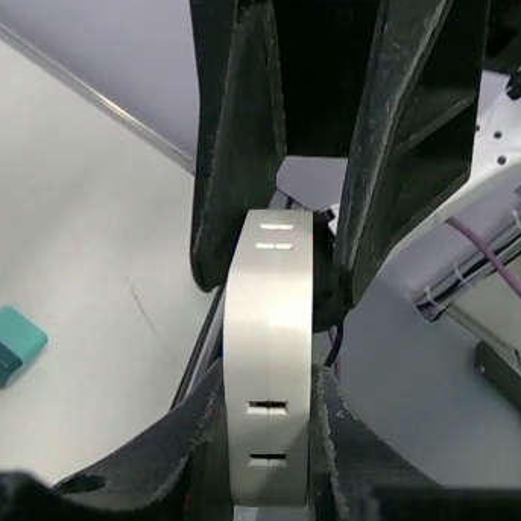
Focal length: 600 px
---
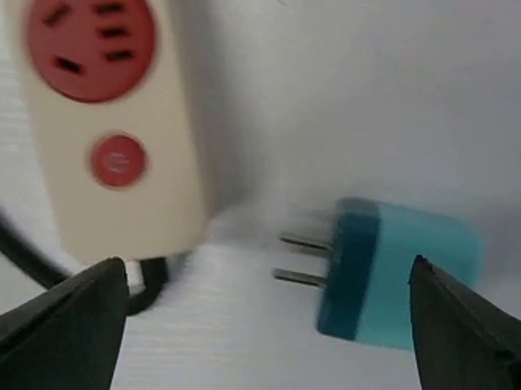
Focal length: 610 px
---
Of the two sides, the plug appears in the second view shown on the right.
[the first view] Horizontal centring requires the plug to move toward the right.
